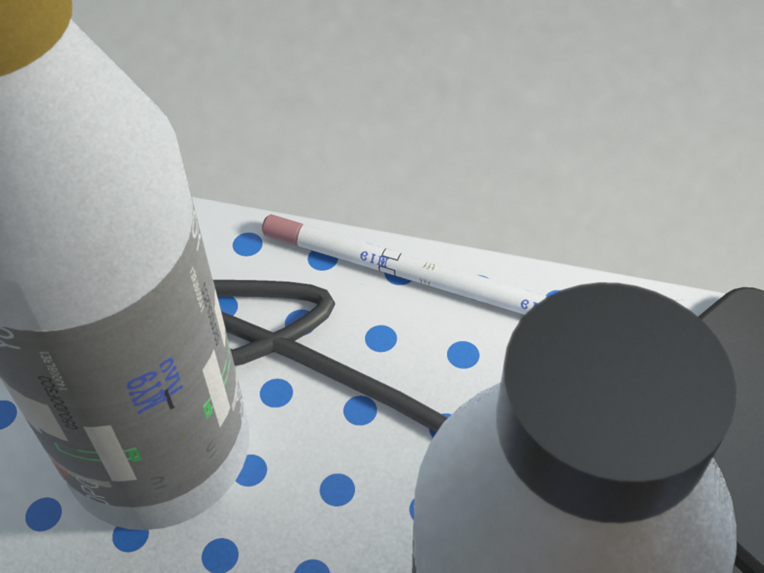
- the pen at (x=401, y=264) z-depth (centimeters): 31.2
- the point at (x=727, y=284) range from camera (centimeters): 127.5
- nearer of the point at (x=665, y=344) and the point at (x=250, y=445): point at (x=665, y=344)
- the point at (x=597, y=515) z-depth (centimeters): 13.4
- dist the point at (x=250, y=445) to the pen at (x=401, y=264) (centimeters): 7.1
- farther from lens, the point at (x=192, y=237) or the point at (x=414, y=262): point at (x=414, y=262)
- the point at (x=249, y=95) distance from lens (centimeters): 148.2
